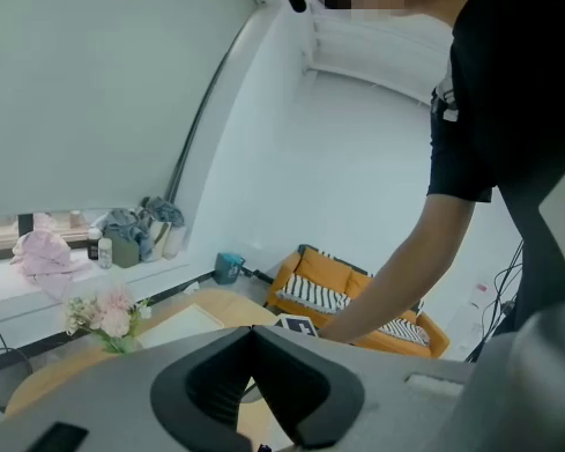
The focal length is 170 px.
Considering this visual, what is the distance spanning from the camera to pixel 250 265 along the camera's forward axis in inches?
86.82

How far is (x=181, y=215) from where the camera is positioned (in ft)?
3.365

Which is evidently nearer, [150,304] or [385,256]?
[150,304]

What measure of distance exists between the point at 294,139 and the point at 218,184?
1250 mm

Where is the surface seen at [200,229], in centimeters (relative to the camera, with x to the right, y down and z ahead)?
(-61.4, 2.3, 121.7)

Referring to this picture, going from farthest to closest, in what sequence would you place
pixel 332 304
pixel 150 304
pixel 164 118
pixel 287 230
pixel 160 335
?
pixel 287 230
pixel 332 304
pixel 150 304
pixel 164 118
pixel 160 335

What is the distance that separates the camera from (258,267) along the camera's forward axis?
2.185 meters

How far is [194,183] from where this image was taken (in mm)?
1102

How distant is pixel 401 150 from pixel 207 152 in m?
2.020

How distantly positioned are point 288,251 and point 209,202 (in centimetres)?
118.2

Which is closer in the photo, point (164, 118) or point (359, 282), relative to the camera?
point (164, 118)

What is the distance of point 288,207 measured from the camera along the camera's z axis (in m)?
2.076

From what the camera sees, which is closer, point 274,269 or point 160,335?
point 160,335

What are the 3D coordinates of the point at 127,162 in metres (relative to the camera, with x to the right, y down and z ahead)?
(-0.845, -0.376, 0.717)

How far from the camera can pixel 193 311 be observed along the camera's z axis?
0.503 metres

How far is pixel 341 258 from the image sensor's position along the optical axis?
1964 millimetres

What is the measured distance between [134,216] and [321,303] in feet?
4.714

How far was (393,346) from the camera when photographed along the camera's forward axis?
1164 millimetres

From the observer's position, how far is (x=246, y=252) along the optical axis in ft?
7.236

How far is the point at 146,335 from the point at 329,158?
84.47 inches

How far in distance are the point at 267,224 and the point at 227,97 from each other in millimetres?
1432

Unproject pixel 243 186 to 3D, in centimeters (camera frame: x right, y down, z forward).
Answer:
(-36.2, -37.4, 159.3)

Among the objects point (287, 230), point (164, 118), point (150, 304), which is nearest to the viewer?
point (164, 118)
